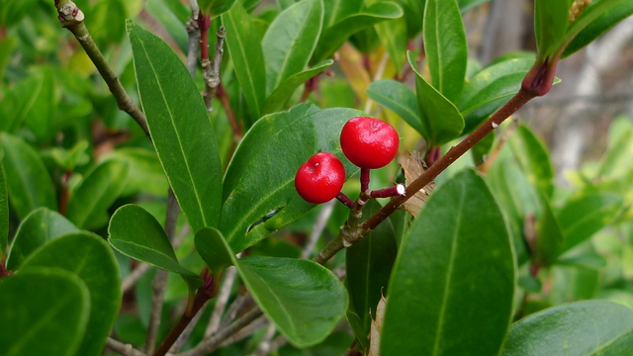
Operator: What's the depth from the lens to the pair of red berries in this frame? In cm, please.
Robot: about 10.3 cm
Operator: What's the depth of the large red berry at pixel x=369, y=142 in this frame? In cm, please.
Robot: about 10.2 cm
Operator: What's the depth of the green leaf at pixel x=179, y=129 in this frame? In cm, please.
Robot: about 11.2 cm
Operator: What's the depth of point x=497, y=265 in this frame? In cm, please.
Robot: about 9.0 cm
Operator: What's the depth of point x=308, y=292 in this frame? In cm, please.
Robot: about 9.9 cm
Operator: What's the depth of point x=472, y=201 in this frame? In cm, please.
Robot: about 8.9 cm
